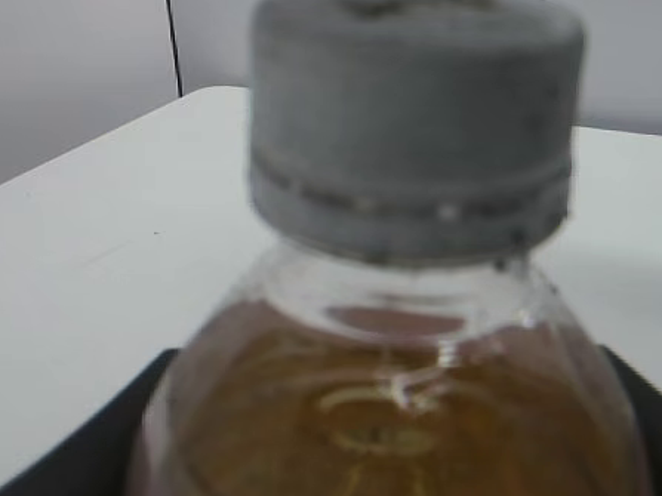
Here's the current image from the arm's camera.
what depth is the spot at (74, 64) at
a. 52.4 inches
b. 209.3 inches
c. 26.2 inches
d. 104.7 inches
c.
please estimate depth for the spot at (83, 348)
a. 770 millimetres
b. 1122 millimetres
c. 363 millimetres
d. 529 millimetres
c.
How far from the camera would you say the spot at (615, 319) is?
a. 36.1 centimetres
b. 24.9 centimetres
a.
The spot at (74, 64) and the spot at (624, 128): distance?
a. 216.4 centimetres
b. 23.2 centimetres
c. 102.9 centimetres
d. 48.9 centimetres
d.
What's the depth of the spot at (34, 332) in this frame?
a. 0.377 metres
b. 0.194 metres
a.
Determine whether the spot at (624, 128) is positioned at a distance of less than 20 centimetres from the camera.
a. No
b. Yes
a.
